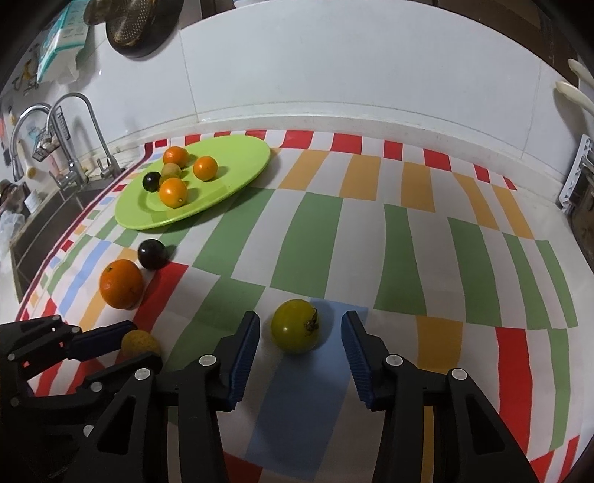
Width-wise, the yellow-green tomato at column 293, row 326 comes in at 1 in.
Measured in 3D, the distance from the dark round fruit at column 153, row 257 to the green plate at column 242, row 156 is 7 in.
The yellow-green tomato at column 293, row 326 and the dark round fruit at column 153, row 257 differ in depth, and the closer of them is the yellow-green tomato.
